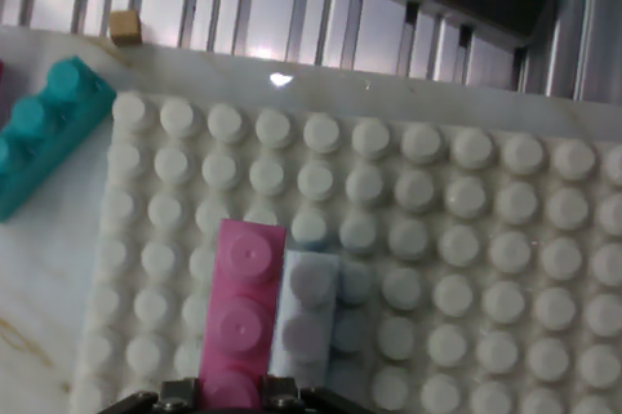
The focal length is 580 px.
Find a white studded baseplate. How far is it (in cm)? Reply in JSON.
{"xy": [480, 223], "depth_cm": 37.0}
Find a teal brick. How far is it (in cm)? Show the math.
Pixel: (56, 116)
Edges: (7, 123), (54, 168)
Apparent size = sqrt((54 - 7)^2 + (168 - 123)^2) = 65 px
Physical size ≈ 4.4 cm
Distance from the camera = focal length * physical size / apparent size = 580 * 4.4 / 65 = 39.3 cm
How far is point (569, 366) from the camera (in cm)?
36.4
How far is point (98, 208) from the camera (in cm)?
41.6
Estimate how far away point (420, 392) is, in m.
0.368
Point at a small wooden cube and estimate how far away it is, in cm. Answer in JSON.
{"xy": [127, 25], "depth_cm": 40.2}
